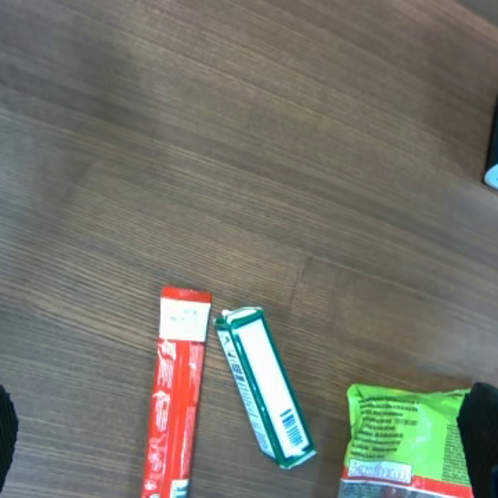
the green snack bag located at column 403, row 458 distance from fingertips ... 261 mm.
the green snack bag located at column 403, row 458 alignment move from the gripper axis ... Right: 112 mm / down: 190 mm.
